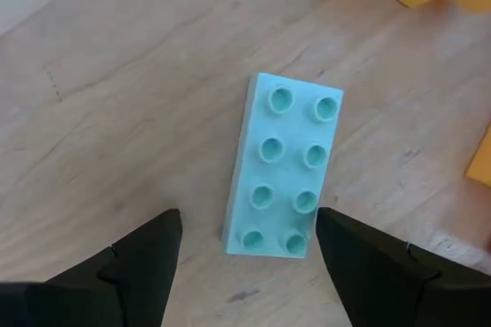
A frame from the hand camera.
fingertips to the yellow block at (487,167) - Right 0.10 m / up 0.02 m / forward 0.01 m
Up/down (gripper camera) from the tool axis to the blue block at (292,107) - Up
L/R of the blue block at (292,107) w.r.t. gripper - Right
